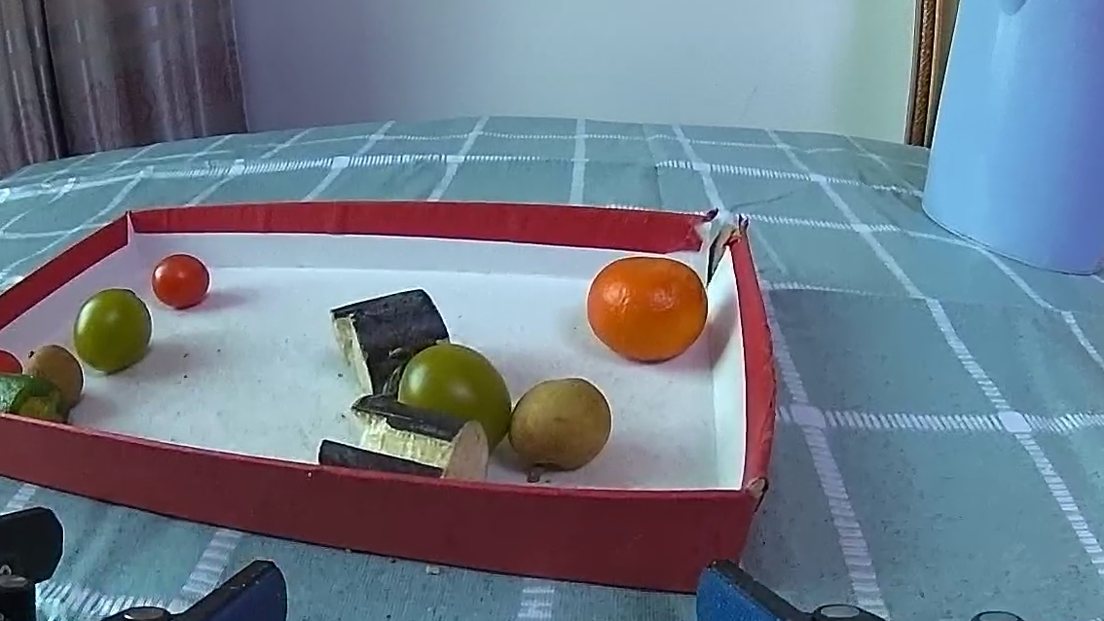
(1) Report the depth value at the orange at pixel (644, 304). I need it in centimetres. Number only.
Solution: 25.9
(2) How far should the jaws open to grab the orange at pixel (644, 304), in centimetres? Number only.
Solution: 4.5
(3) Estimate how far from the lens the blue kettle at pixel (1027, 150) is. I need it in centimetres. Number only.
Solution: 34.8
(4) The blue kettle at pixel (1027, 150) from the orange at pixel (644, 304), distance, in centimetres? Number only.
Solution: 31.9
